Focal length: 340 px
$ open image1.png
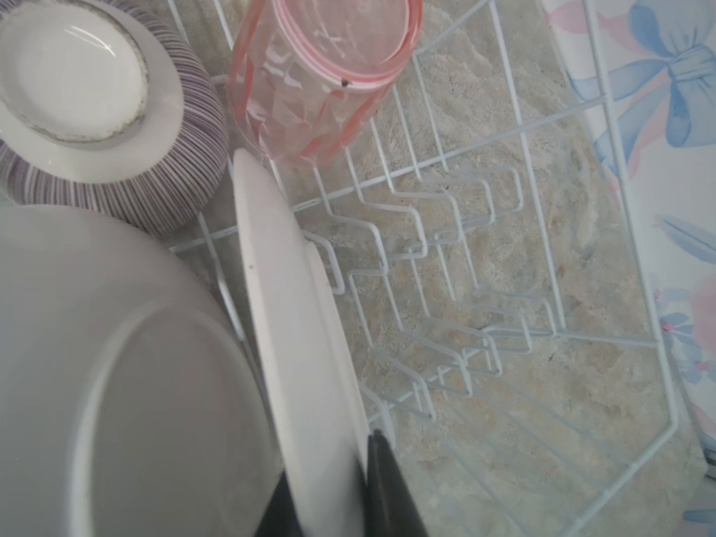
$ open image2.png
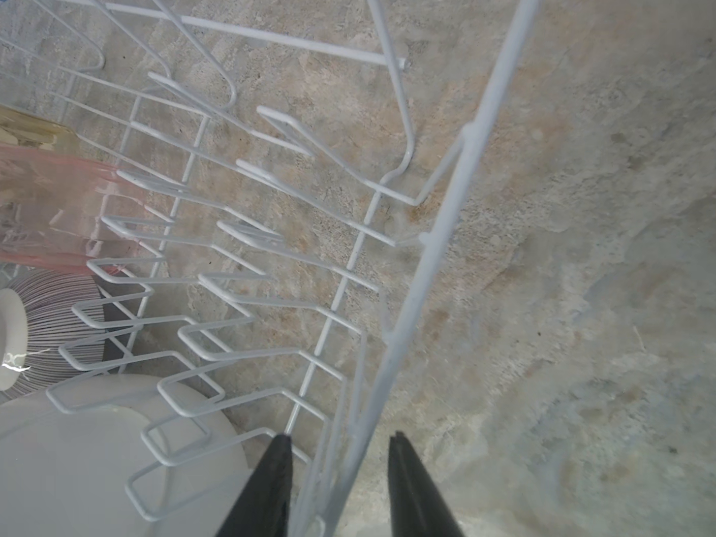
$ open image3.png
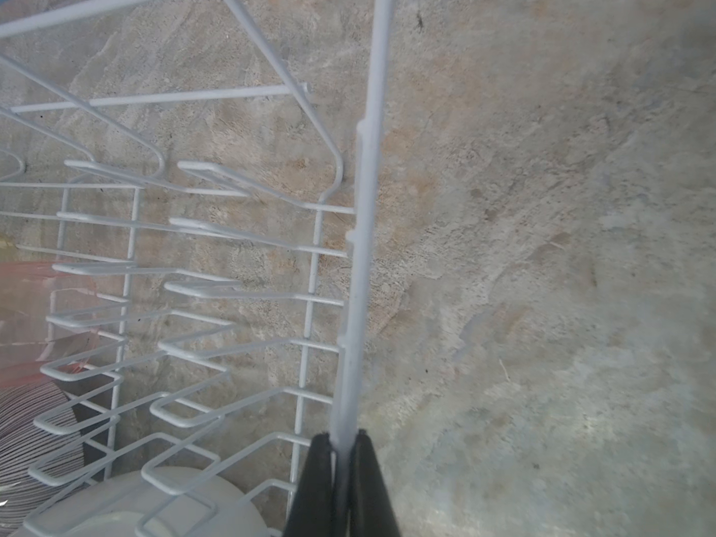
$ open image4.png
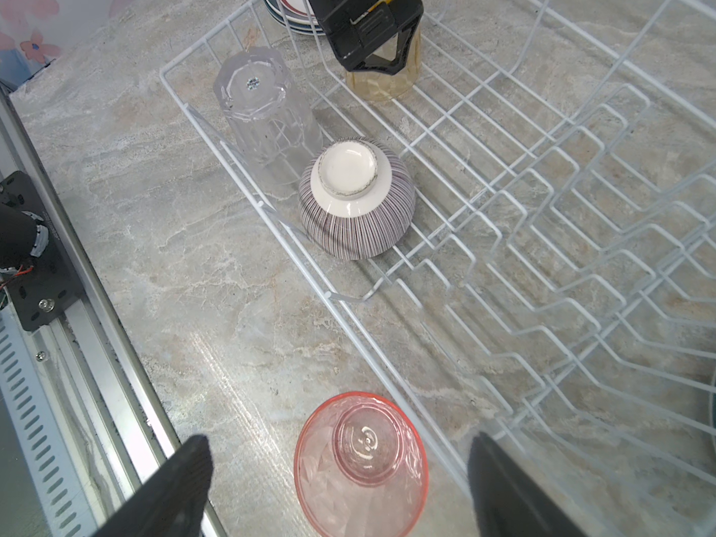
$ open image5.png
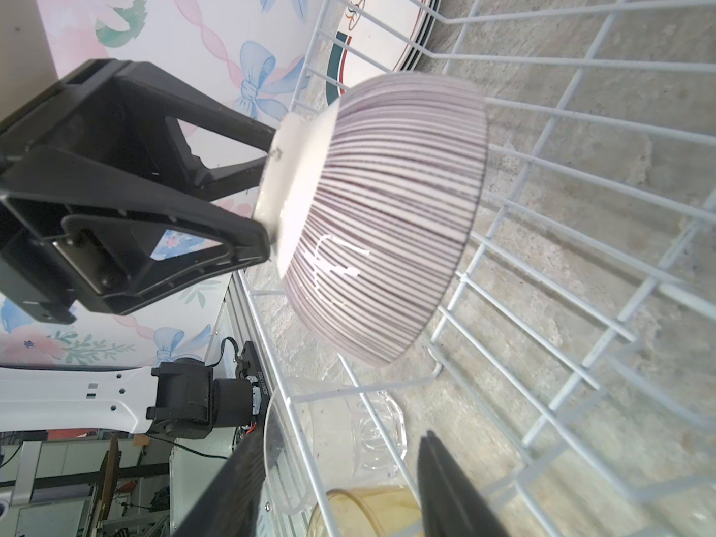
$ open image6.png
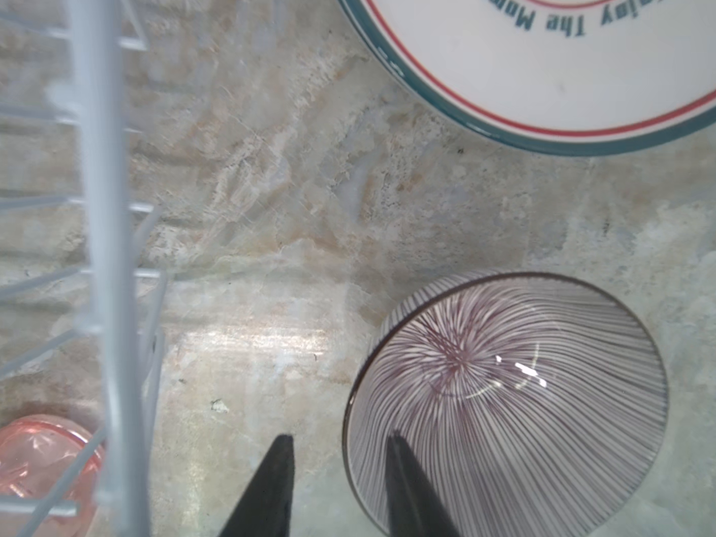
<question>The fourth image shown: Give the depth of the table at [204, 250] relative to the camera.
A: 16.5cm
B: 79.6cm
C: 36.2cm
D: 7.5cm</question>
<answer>C</answer>
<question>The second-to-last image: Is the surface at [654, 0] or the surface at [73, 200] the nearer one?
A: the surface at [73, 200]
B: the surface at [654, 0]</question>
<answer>A</answer>
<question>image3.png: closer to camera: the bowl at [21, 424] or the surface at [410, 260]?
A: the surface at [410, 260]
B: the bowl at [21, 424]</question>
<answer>A</answer>
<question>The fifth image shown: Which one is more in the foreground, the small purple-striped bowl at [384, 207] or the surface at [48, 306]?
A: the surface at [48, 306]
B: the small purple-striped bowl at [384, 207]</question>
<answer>B</answer>
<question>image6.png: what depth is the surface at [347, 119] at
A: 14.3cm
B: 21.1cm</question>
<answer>A</answer>
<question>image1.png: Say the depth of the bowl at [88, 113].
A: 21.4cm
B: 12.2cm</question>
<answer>B</answer>
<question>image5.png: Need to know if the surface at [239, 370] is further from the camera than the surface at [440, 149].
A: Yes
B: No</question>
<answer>A</answer>
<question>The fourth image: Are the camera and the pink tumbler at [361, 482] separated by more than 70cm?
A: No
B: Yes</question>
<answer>A</answer>
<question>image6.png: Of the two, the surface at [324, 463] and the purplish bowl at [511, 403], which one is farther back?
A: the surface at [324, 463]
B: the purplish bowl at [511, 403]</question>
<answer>A</answer>
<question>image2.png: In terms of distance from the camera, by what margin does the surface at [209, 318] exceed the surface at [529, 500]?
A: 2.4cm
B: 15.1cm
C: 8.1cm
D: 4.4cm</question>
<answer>C</answer>
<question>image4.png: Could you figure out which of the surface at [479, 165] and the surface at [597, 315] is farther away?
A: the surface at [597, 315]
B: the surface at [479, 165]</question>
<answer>B</answer>
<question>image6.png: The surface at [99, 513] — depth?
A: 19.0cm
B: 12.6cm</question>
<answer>A</answer>
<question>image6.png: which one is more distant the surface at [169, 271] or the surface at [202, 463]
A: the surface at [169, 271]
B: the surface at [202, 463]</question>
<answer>B</answer>
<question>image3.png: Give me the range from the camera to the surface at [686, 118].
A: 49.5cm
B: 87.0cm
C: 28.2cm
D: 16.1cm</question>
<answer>D</answer>
